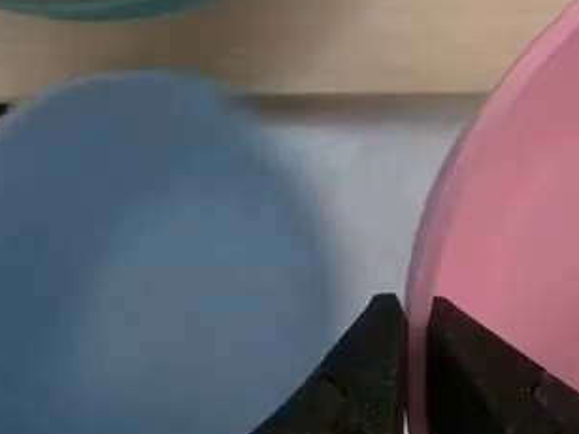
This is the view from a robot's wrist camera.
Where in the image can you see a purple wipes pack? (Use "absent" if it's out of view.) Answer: absent
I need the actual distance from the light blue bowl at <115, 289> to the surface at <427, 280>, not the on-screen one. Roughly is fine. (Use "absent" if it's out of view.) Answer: 0.17 m.
